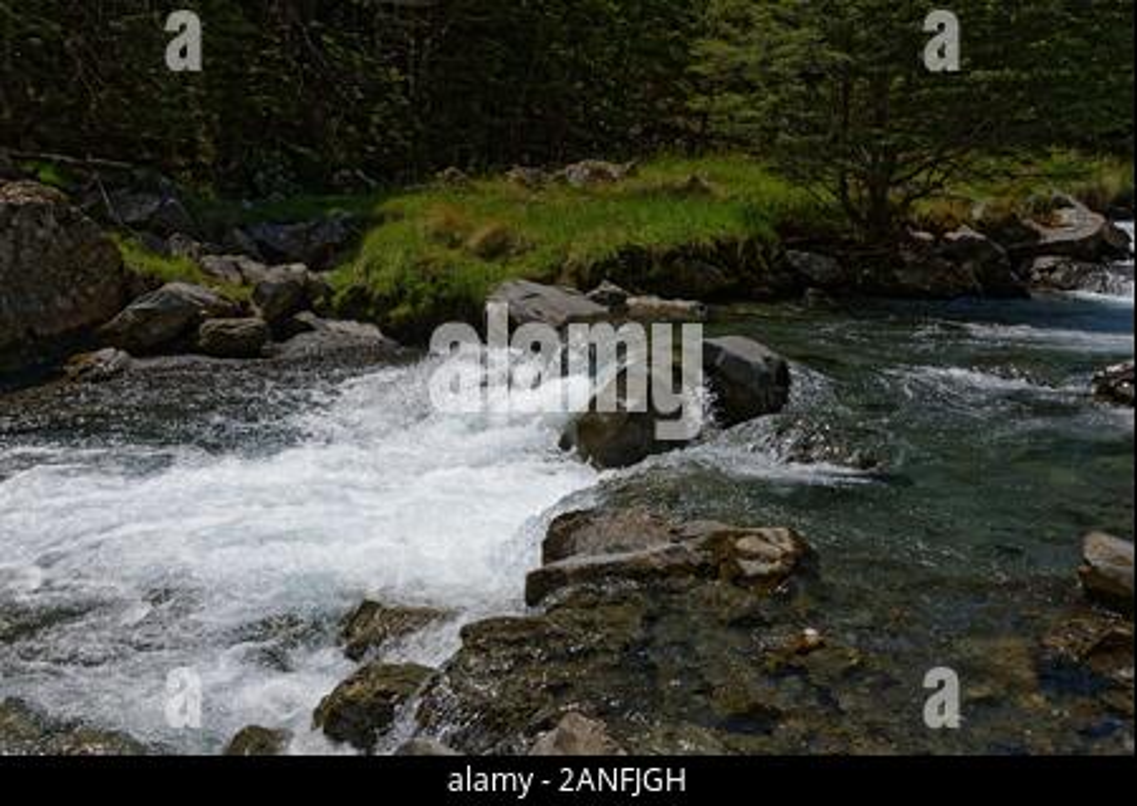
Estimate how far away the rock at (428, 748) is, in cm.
531.2
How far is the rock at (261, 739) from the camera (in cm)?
598.0
